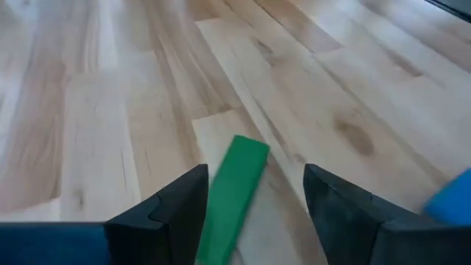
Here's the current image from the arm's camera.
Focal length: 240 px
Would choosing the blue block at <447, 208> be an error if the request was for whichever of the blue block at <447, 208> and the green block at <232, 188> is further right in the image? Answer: no
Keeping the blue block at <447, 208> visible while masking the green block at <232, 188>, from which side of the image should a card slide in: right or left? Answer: left
